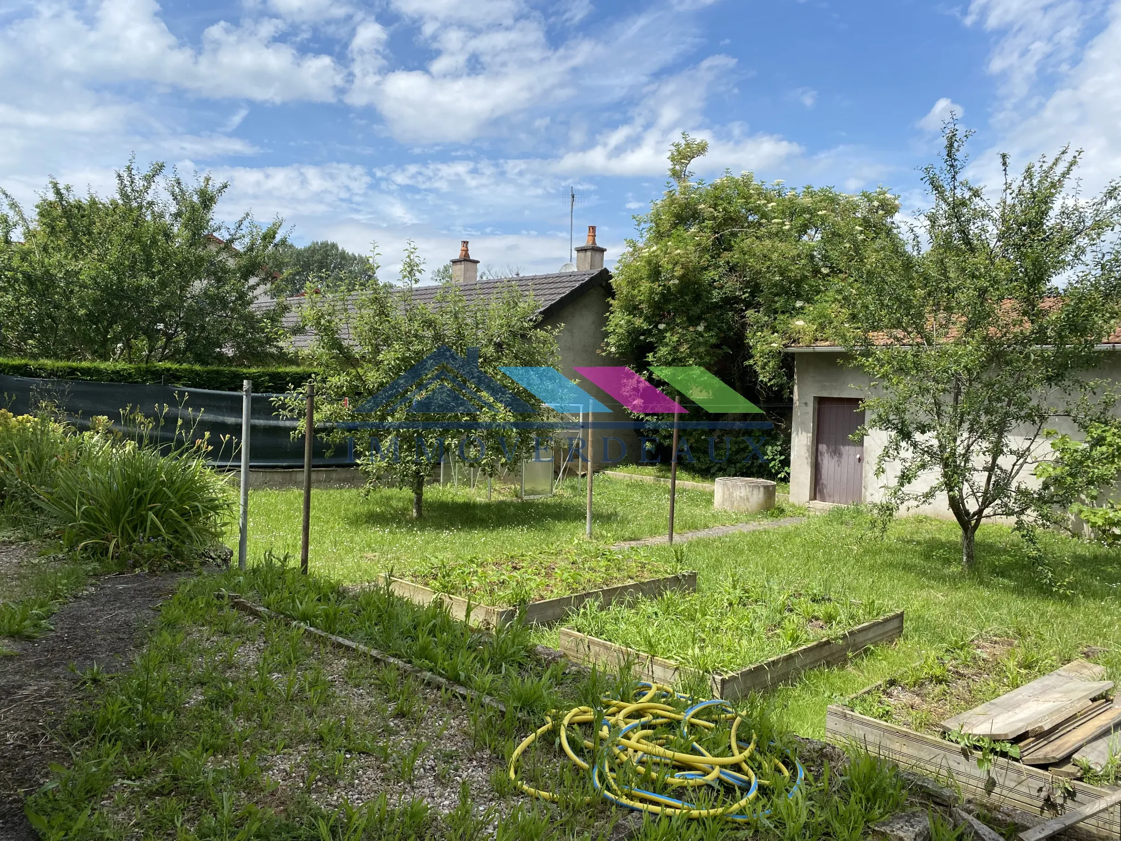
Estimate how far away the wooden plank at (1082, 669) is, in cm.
486.7
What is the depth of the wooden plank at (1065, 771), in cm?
337.7
